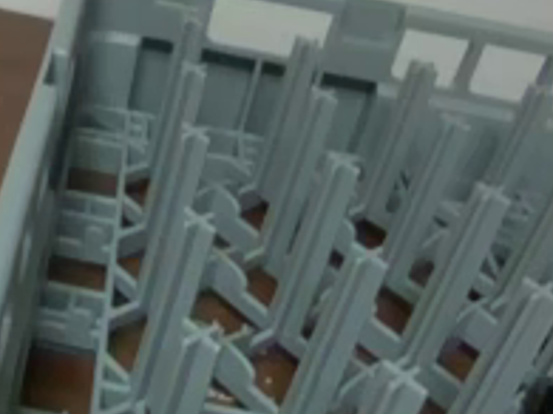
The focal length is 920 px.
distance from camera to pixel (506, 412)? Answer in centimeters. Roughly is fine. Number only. 34
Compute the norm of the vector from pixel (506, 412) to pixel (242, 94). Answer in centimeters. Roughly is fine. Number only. 19
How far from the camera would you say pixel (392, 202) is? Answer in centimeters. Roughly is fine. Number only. 48
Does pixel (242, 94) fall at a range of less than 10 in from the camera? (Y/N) N.
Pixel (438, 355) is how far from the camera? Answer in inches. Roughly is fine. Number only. 16
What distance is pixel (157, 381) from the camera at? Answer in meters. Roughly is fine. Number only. 0.32
